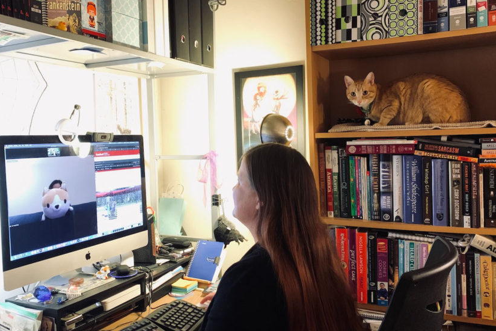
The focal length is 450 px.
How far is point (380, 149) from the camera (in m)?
1.743
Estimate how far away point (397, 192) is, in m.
1.736
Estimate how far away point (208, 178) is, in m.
2.244
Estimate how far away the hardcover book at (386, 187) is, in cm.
175.7
